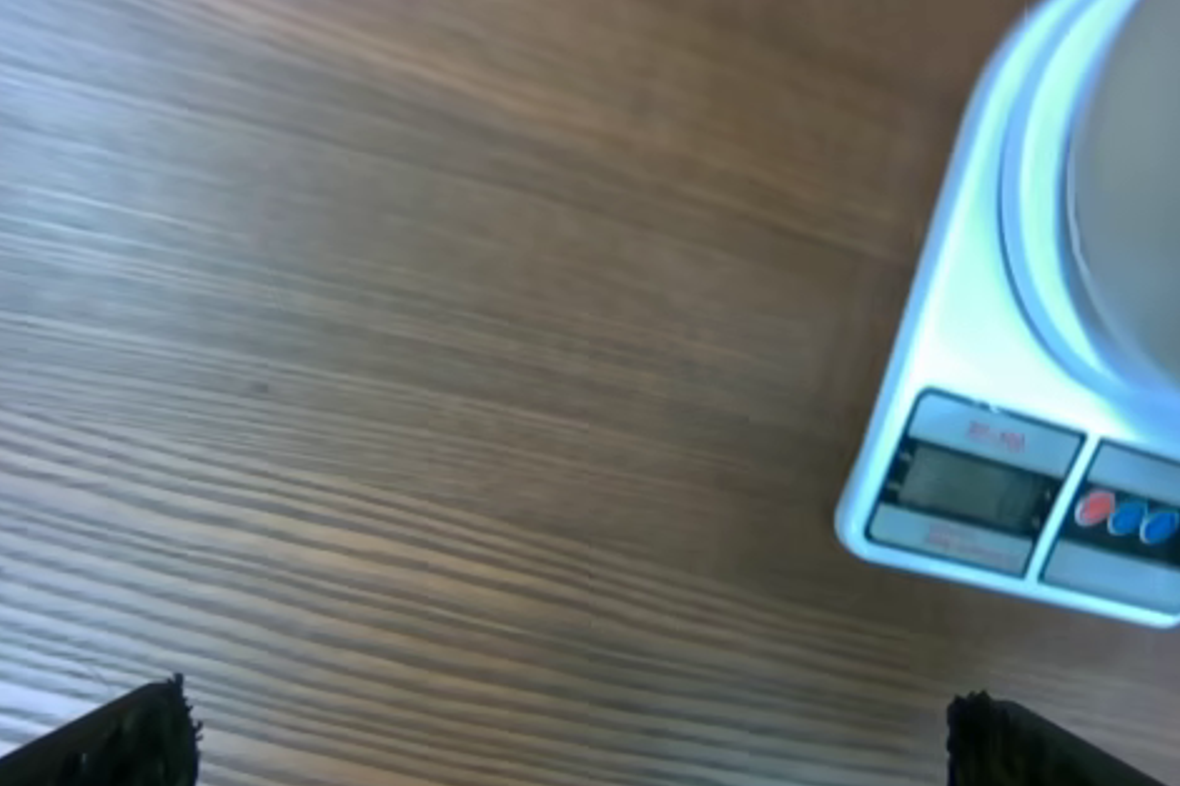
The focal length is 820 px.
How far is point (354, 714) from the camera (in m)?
0.264
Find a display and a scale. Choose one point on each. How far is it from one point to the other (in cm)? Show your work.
Display: at (958, 484), depth ≈ 27.2 cm
Scale: at (1053, 484), depth ≈ 27.8 cm
Difference in the image plane ≈ 3.6 cm
Depth difference = 27.8 − 27.2 = 0.6 cm
Straight-line distance = √(difference in the image plane² + depth difference²) = √(3.6² + 0.6²) = 3.6 cm
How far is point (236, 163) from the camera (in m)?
0.233
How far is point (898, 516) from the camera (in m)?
0.271
